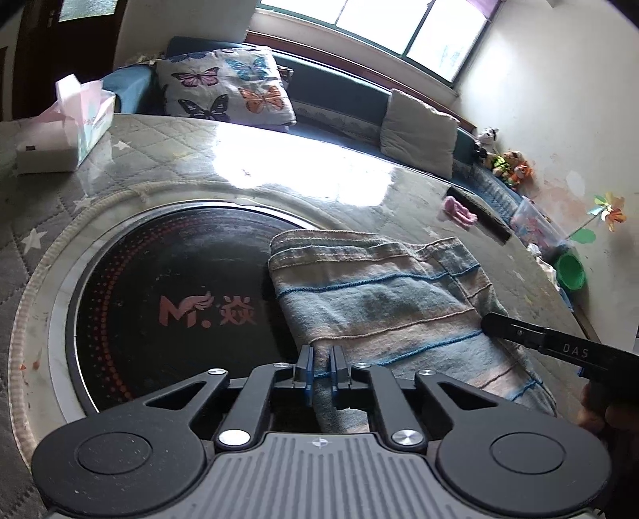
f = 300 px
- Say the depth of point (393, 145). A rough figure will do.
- about 1.7 m
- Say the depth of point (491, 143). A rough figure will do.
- about 2.0 m
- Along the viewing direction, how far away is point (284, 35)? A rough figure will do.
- about 1.7 m
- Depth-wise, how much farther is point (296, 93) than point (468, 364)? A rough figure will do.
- about 1.3 m
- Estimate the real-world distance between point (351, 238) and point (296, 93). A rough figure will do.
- about 1.6 m
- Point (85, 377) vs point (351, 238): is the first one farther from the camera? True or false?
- false
